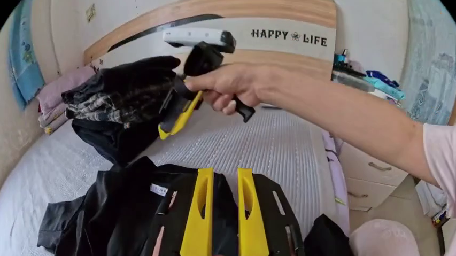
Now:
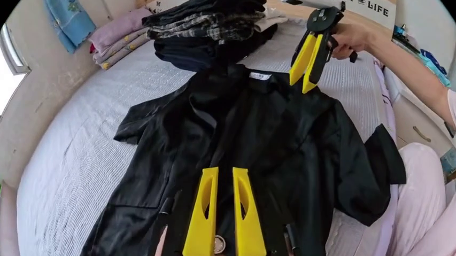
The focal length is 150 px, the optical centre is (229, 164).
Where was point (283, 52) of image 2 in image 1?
[204, 123]
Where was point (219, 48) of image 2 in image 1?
[122, 136]
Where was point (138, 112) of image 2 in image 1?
[51, 216]
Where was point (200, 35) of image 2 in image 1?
[104, 119]
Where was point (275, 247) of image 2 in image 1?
on the gripper
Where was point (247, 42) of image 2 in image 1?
[160, 118]
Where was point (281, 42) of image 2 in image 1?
[207, 107]
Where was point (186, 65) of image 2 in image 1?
[100, 152]
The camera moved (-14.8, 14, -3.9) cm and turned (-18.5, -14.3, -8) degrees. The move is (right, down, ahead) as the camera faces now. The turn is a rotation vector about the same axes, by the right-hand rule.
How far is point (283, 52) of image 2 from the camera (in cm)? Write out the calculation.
In image 1: (204, 123)
Lens distortion: too large to triangulate
Estimated depth ~ 47.4 cm
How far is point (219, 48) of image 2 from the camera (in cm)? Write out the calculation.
In image 1: (122, 136)
Lens distortion: too large to triangulate
Estimated depth ~ 39.3 cm
